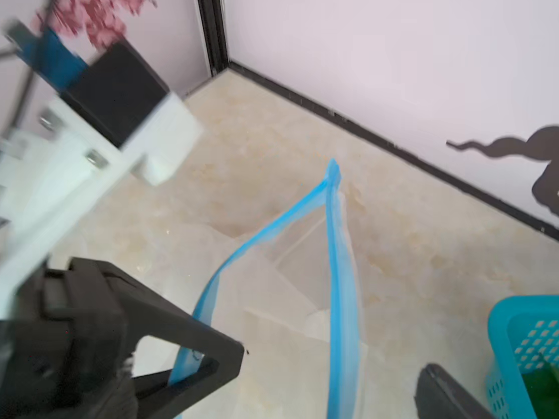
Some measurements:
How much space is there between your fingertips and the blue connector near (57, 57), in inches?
4.7
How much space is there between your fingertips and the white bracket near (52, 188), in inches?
3.7
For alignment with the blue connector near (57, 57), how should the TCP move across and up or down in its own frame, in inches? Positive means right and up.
-2.8, 2.9
